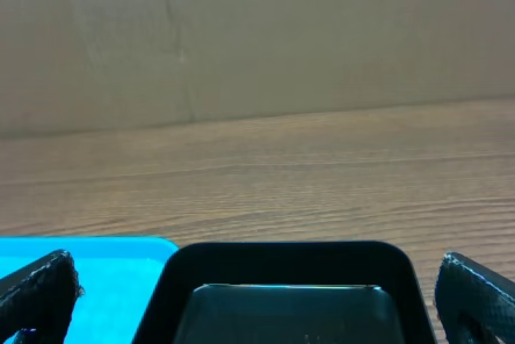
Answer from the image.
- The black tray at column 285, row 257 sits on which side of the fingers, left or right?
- right
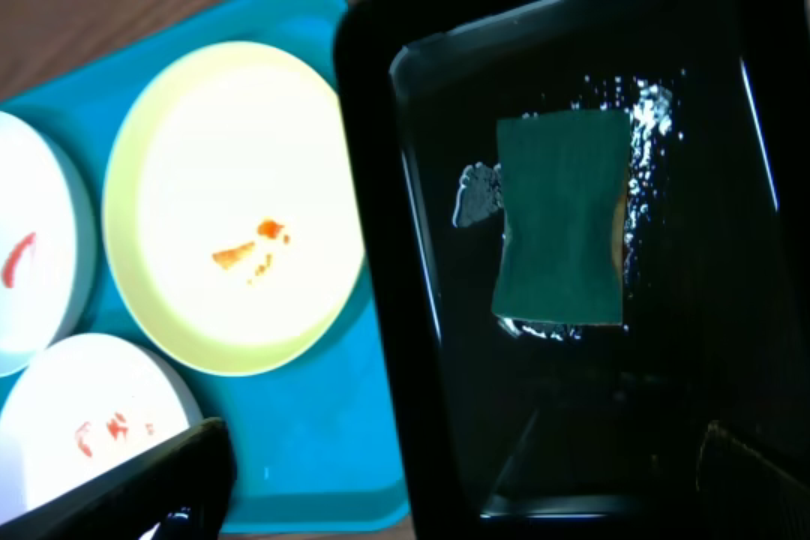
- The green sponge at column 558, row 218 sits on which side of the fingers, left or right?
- right
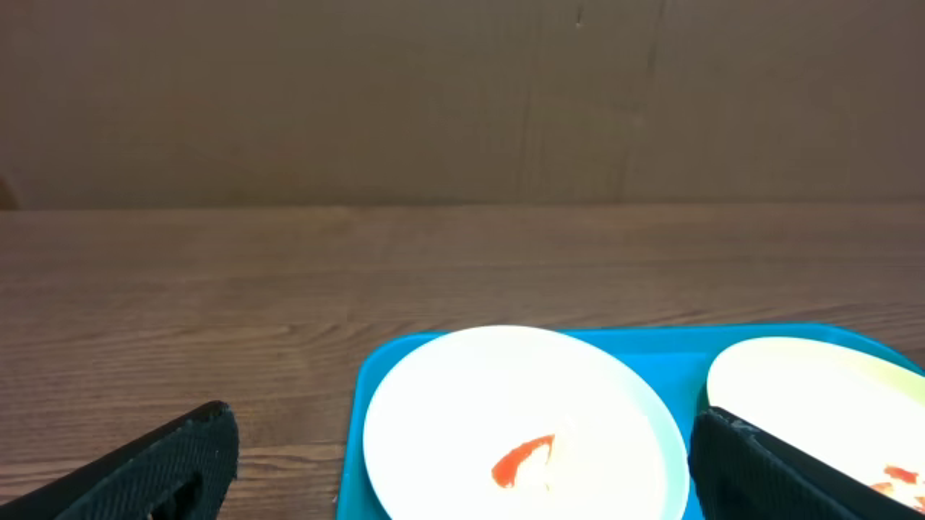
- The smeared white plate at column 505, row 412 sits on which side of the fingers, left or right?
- right
